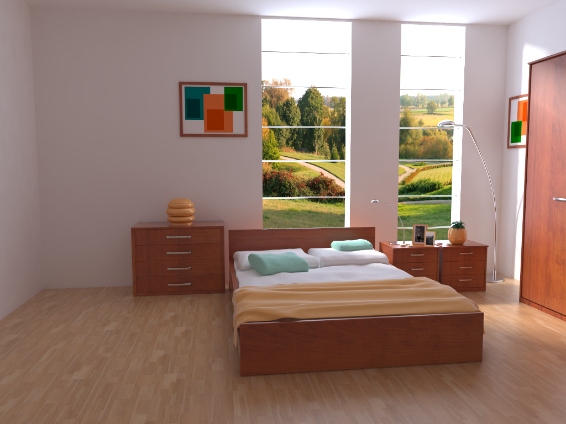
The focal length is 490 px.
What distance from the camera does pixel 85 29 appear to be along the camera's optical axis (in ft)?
14.7

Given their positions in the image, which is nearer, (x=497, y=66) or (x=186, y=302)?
(x=186, y=302)

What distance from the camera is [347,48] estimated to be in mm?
4991

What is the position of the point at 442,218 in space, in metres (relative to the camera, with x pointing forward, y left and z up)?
(6.98, -2.27, -0.09)

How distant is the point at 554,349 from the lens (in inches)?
122

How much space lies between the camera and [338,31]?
686 centimetres

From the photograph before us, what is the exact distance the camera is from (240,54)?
15.4 ft

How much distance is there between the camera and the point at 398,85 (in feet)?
16.2

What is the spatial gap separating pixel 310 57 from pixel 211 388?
17.6ft

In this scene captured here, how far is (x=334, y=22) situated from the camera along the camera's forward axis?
483cm

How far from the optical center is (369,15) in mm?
4705

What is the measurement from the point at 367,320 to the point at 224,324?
1.24m

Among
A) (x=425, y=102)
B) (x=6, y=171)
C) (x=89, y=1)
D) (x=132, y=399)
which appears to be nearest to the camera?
(x=132, y=399)

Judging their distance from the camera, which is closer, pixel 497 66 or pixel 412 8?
pixel 412 8

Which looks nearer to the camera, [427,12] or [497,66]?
[427,12]

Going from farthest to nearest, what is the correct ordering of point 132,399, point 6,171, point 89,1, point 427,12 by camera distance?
1. point 427,12
2. point 89,1
3. point 6,171
4. point 132,399

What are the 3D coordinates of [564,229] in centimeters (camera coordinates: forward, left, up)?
(363, -208, -13)

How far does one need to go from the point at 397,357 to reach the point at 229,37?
10.9 ft

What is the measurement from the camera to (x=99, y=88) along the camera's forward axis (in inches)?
179

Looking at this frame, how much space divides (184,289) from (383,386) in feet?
7.69

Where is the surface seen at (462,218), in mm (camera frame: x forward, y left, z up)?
(5176, -1894, -73)

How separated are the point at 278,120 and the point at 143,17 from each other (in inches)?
106

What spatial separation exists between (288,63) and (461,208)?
3197mm
